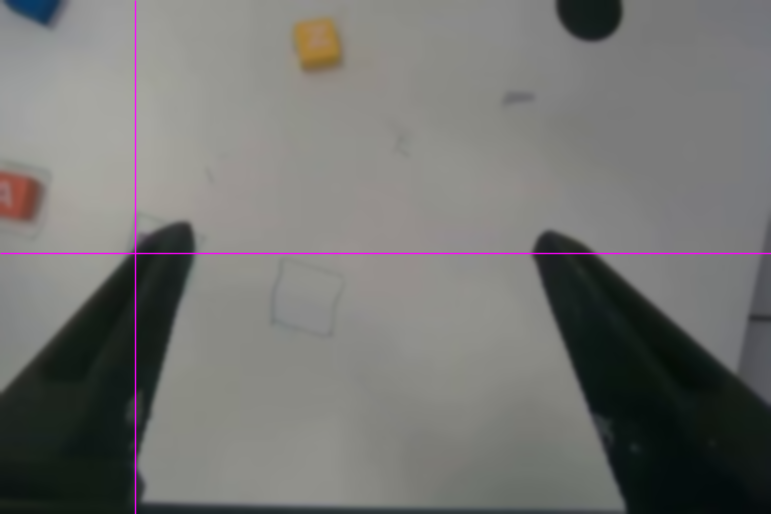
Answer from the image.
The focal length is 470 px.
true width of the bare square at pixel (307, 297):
0.05 metres
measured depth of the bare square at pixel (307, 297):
0.35 metres
